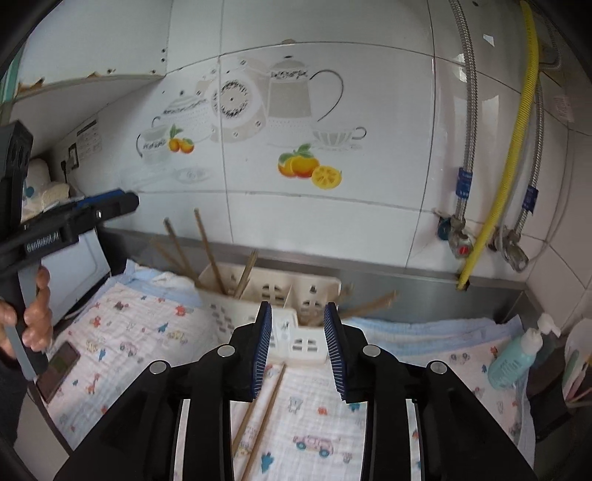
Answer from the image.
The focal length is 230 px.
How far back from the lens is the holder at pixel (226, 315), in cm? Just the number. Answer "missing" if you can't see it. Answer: 30.1
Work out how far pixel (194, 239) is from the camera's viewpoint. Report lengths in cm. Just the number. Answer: 46.0
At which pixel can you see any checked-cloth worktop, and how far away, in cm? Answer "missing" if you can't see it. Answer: missing
